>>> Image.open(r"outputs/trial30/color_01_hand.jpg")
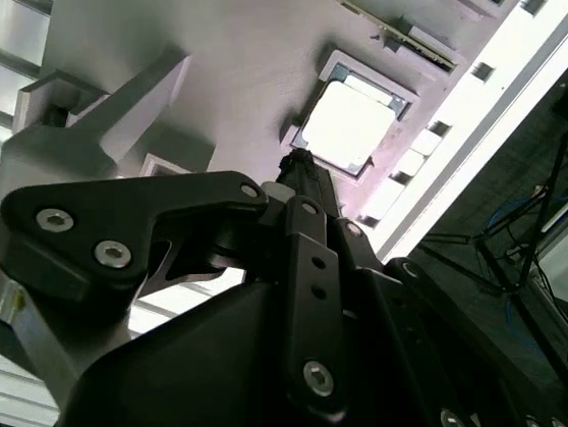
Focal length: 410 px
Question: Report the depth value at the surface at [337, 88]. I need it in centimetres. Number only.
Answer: 21.9

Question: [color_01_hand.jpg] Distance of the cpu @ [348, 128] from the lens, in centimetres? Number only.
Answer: 23.1

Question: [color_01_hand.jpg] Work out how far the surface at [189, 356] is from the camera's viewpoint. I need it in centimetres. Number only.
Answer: 6.7

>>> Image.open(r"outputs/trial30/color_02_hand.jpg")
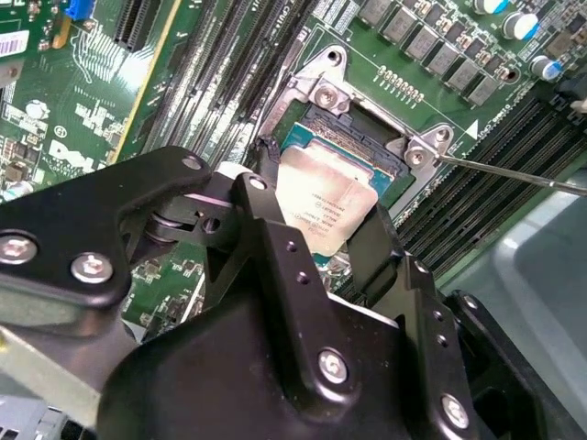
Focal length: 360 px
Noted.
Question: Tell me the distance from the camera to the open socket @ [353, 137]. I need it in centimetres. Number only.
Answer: 15.2

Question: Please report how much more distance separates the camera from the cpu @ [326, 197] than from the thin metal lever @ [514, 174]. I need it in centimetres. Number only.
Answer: 3.1

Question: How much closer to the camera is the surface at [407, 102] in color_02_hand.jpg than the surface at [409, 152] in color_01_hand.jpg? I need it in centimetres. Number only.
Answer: 11.5

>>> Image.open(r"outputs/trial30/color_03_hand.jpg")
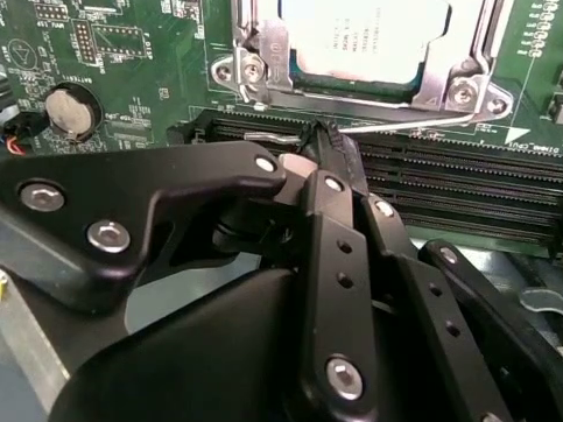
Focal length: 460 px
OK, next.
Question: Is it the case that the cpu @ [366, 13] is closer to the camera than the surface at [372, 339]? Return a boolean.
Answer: False

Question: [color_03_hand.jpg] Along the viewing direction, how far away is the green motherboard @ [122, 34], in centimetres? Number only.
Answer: 16.6

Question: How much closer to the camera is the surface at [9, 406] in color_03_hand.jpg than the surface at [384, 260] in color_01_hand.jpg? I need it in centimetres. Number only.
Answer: 17.2

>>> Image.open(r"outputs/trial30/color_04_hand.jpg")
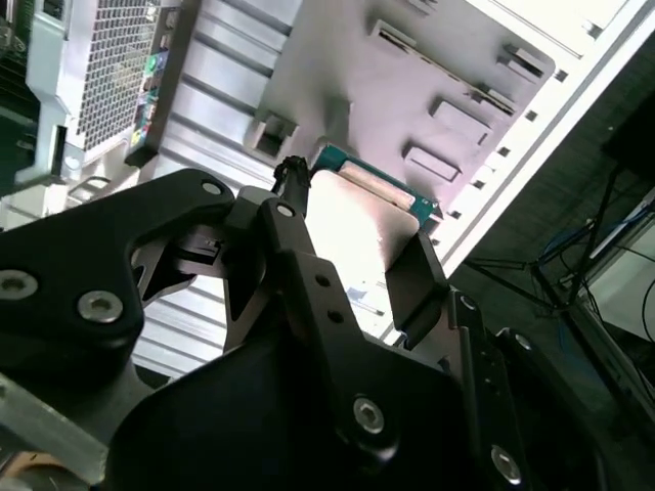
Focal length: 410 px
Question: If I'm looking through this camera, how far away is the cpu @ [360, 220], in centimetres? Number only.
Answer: 14.7

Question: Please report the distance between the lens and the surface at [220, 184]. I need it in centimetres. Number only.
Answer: 11.1

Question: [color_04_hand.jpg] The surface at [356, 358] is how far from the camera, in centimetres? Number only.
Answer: 7.3

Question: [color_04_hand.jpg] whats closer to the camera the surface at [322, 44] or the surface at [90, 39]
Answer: surface at [90, 39]

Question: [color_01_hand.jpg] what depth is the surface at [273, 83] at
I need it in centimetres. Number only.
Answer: 23.3

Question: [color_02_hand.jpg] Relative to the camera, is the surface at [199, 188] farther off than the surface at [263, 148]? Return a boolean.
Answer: False

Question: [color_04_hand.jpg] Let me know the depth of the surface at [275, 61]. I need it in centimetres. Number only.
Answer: 36.5

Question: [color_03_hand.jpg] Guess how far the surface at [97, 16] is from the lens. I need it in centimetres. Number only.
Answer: 16.5

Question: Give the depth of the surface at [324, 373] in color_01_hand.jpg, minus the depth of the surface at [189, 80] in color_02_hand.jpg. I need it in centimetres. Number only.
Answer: -7.4

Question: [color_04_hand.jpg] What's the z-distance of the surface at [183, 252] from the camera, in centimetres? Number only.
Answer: 10.4

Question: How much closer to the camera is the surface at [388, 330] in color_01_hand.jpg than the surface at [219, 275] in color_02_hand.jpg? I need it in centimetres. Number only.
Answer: 2.2

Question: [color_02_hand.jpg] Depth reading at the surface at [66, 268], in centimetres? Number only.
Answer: 6.1

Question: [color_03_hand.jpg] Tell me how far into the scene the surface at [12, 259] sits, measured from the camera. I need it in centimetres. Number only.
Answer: 7.2

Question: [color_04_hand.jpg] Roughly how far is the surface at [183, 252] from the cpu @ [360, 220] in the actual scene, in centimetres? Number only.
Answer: 6.6

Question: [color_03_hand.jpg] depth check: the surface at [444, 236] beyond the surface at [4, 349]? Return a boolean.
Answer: True

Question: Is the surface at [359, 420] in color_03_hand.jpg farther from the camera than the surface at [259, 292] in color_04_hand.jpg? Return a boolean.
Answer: False

